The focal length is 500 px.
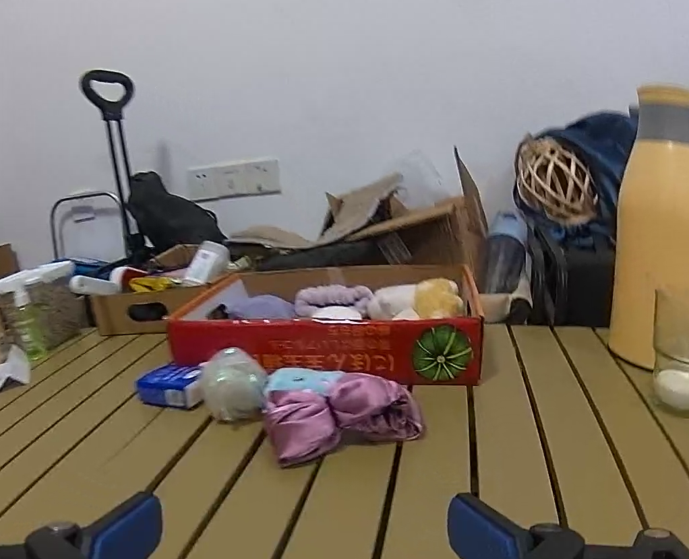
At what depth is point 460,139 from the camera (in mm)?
1145

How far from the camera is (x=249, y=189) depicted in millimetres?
1273

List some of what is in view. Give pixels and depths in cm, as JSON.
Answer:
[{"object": "purple satin pouch", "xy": [340, 417], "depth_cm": 36.7}, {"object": "red cardboard box", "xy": [327, 353], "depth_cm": 48.6}, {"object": "slatted table", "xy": [543, 468], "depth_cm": 33.0}, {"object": "blue tissue pack", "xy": [172, 385], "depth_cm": 45.7}, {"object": "yellow thermos jug", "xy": [671, 232], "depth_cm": 43.5}, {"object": "candle", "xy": [687, 353], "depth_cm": 37.3}]

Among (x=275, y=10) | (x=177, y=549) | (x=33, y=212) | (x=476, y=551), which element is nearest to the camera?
(x=476, y=551)

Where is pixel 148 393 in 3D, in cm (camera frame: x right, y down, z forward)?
(-19.7, 11.0, 46.8)

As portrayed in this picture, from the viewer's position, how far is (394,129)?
3.844ft

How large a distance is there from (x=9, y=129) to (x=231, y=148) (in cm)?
82.7

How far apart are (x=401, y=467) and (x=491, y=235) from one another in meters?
0.552

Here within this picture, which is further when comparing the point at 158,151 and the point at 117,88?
the point at 158,151

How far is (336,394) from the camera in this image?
375 millimetres

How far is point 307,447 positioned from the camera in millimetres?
360

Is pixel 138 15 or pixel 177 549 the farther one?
pixel 138 15

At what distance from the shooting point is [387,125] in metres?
1.173

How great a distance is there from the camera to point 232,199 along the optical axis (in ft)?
4.225

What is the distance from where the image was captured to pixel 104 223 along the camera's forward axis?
1.368m

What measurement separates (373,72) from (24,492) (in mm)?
1117

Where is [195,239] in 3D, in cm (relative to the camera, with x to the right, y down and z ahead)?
(-32.6, -9.6, 107.7)

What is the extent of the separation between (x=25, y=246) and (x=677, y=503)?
1.764 metres
